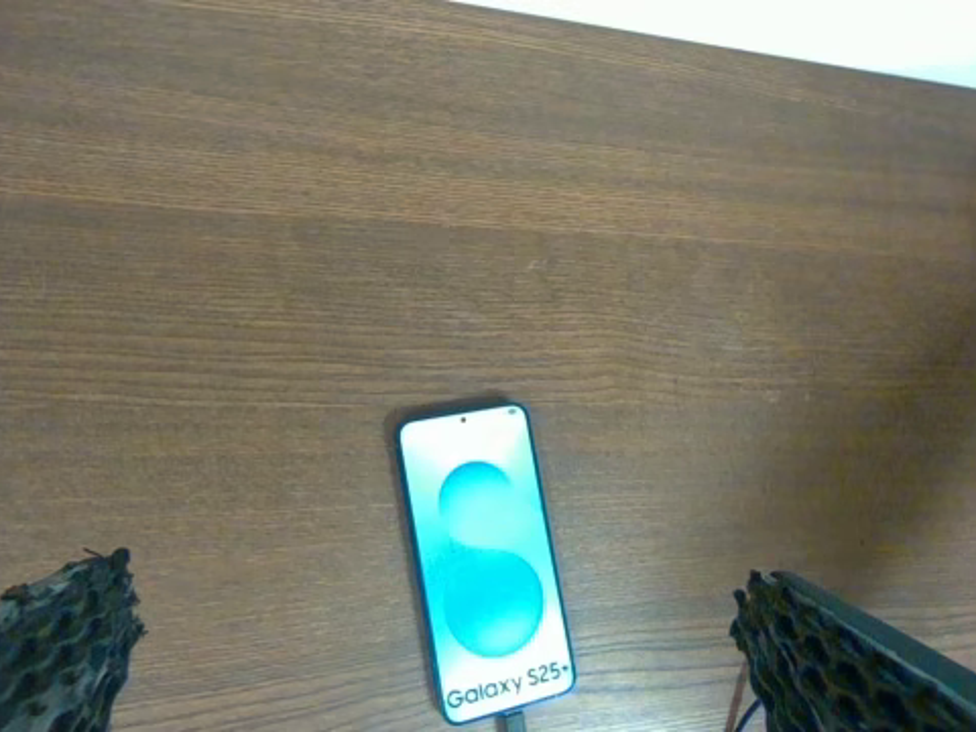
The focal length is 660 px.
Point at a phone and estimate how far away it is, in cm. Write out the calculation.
Position in the image: (470, 466)
Endpoints: (419, 573), (551, 551)
Apparent size = √((551 − 419)² + (573 − 551)²) = 134 px
Real size ≈ 7.4 cm
Depth = focal length × real size ÷ apparent size = 660 × 7.4 ÷ 134 = 36.4 cm
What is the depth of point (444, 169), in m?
0.391
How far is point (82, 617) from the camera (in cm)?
8.4
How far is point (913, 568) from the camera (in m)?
0.439
